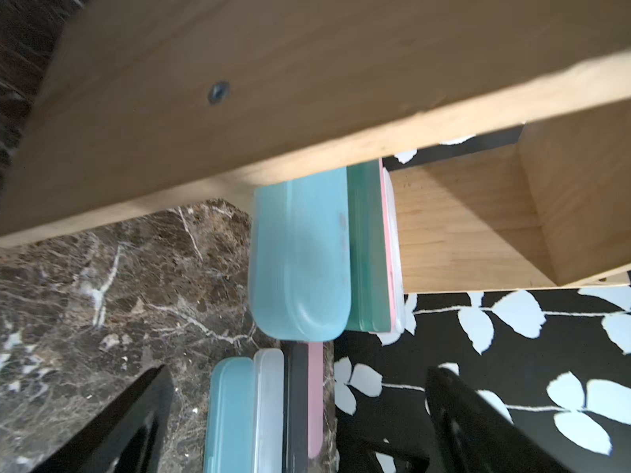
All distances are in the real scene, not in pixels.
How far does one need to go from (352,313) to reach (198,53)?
154 mm

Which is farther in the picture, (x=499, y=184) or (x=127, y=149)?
(x=499, y=184)

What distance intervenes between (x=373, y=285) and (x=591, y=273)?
246 mm

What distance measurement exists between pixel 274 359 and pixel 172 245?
0.841 ft

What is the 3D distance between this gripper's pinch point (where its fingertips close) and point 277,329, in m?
0.019

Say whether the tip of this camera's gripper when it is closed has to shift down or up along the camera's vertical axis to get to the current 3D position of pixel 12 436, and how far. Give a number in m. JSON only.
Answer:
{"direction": "down", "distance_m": 0.082}

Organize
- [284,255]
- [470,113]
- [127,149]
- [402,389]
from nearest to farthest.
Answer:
[470,113] < [284,255] < [127,149] < [402,389]

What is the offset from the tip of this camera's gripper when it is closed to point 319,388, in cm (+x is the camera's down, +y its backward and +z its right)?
(27.3, -51.2, 1.2)

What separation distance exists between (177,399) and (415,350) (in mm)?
659

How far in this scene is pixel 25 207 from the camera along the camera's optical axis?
15.2 centimetres

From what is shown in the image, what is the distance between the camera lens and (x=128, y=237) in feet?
0.865

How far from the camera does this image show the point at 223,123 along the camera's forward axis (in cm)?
9.6

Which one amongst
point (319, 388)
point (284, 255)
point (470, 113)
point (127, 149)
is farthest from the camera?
point (319, 388)

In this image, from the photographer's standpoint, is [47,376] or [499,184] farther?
[499,184]

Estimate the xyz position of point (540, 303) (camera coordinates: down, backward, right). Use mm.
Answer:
(156, -693, 558)

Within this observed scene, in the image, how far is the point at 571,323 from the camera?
2.169 ft

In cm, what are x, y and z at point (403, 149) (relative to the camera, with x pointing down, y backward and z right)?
(-2.3, -7.7, 2.5)

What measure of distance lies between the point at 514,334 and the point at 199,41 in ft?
2.816

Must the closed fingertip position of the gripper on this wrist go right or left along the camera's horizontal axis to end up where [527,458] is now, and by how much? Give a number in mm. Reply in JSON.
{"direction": "right", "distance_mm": 51}

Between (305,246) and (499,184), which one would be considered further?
(499,184)

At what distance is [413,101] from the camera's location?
67 millimetres

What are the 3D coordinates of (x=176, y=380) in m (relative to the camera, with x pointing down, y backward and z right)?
(0.153, -0.297, -0.159)

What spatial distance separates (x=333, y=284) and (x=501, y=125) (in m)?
0.085

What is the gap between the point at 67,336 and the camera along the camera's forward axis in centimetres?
21.0

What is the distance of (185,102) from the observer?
11.0 cm

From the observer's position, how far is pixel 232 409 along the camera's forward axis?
1.153 feet

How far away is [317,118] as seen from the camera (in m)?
0.079
